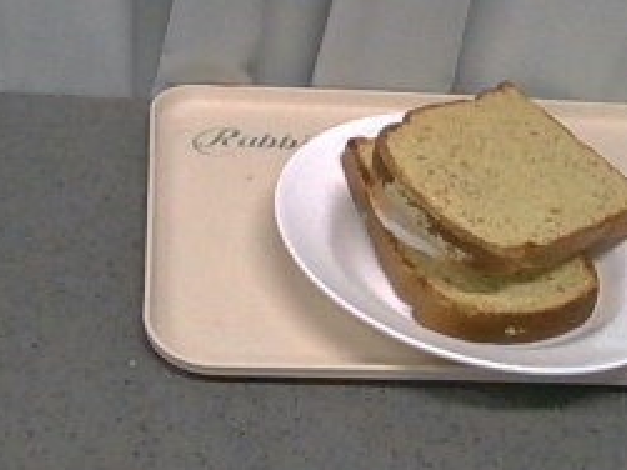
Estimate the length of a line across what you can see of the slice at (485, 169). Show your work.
True size ≈ 11.3 cm
Edges: (413, 112), (585, 249)
Size in pixels = √((585 − 413)² + (249 − 112)²) = 220 px
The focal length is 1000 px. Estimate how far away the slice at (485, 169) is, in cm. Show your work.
Distance = focal length × true size ÷ size in pixels = 1000 × 11.3 ÷ 220 = 51.4 cm
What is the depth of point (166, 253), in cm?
54.9
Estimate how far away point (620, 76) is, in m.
0.695
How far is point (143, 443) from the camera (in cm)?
43.7
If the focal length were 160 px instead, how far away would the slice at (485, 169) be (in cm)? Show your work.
Distance = focal length × true size ÷ size in pixels = 160 × 11.3 ÷ 220 = 8.2 cm
